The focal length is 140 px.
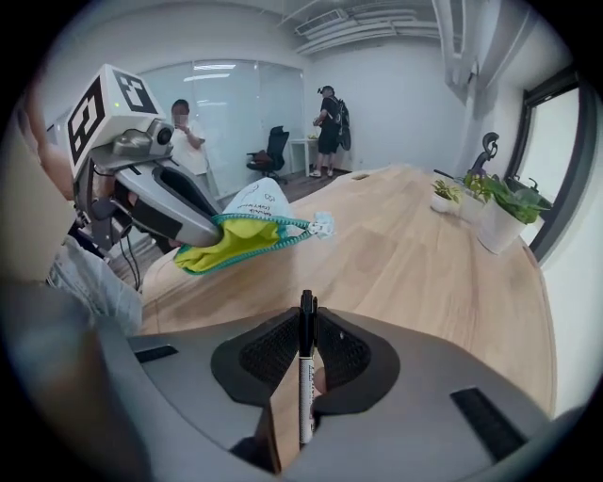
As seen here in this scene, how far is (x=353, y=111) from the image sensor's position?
6.944ft

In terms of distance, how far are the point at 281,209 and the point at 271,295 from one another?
0.122 m

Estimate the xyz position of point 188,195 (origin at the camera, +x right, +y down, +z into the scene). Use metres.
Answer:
(-0.132, -0.049, 0.126)

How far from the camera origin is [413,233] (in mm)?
236

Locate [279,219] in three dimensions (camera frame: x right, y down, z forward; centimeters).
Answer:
(-2.5, -1.7, 12.2)

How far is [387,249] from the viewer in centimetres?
20.9

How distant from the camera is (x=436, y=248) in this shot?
0.667 feet

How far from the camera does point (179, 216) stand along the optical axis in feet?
0.278

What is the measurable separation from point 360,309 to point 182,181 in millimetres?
238

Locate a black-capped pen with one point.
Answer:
(306, 377)

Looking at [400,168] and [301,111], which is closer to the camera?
[400,168]

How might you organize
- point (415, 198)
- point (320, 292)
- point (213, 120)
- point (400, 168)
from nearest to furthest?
1. point (320, 292)
2. point (415, 198)
3. point (400, 168)
4. point (213, 120)

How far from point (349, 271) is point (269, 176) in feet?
9.196

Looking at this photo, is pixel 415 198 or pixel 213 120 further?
pixel 213 120

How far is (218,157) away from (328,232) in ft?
9.040

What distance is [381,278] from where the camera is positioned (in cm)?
17.0

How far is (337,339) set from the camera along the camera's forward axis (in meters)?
0.080

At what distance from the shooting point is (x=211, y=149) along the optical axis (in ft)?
5.989
